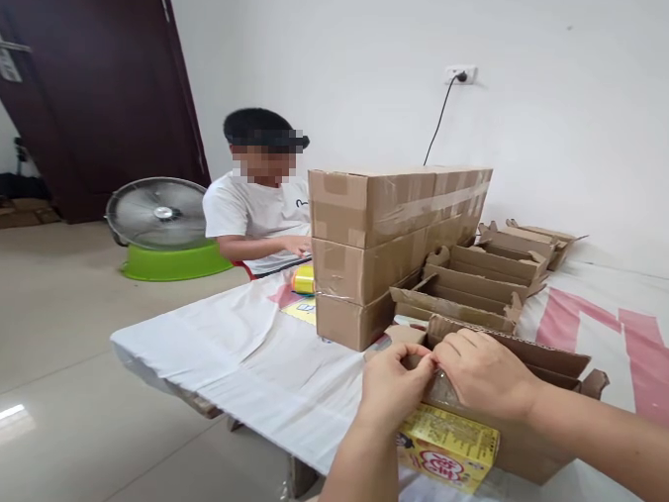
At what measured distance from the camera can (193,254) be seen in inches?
77.04

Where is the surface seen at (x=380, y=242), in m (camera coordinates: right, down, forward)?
(0.076, -0.019, 0.501)

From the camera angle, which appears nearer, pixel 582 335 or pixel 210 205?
pixel 582 335

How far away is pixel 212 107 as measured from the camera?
2080 millimetres

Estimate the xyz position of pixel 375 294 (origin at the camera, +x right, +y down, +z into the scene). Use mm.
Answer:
(75, 103, 554)

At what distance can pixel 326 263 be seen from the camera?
54.7cm

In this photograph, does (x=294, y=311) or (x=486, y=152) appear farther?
(x=486, y=152)

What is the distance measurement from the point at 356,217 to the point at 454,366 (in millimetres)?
289

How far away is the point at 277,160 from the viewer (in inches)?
42.82

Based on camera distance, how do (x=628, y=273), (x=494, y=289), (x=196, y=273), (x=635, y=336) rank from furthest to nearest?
(x=196, y=273)
(x=628, y=273)
(x=635, y=336)
(x=494, y=289)

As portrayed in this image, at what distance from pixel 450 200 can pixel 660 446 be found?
59.8 cm

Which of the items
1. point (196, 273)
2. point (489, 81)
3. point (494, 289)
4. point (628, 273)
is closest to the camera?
point (494, 289)

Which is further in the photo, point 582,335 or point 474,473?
point 582,335

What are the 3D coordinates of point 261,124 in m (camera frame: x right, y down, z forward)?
(-0.210, -0.510, 1.051)

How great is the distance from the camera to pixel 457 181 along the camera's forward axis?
65.2 centimetres

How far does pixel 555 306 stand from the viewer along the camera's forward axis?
0.727m

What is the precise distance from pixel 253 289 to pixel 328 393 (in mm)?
449

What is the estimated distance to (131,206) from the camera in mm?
2024

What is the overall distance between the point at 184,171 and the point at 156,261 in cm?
84.7

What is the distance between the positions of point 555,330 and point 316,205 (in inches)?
25.55

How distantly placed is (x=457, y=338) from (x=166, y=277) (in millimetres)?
2061

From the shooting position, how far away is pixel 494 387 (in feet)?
0.867

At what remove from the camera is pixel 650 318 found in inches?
25.77
